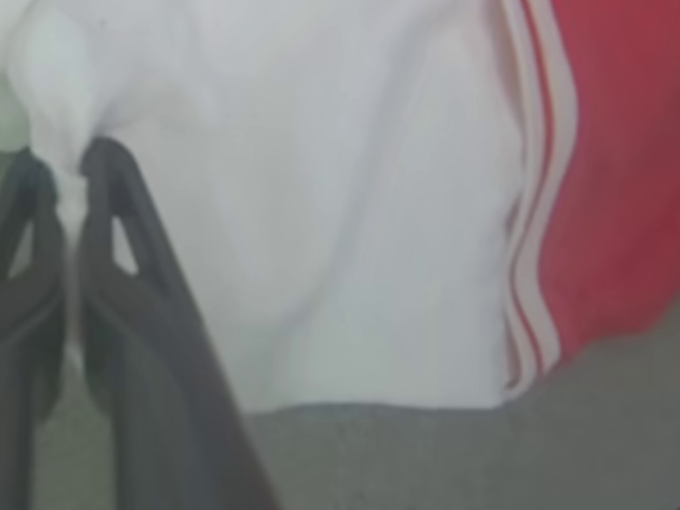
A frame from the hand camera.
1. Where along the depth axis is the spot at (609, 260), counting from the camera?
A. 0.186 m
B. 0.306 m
A
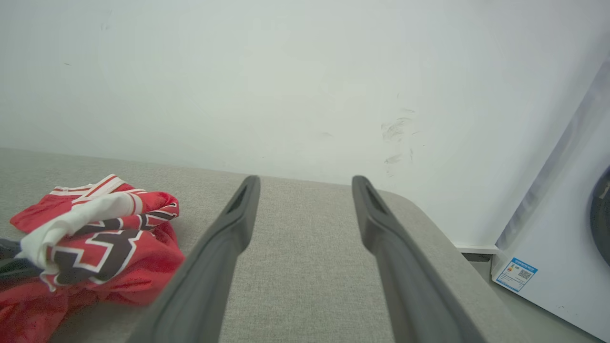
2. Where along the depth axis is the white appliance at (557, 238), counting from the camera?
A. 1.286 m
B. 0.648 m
B
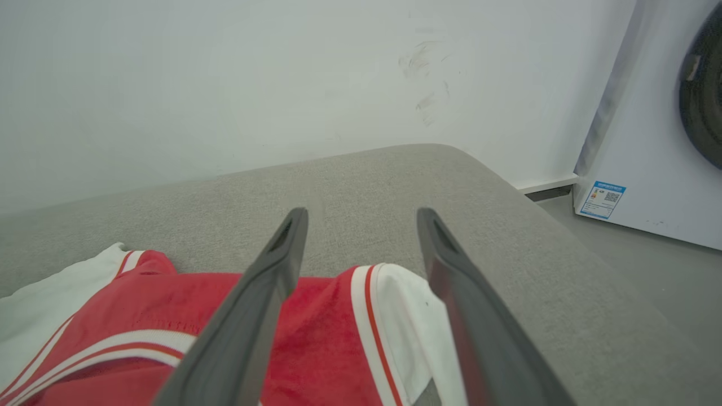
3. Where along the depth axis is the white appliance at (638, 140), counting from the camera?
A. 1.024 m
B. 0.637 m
B
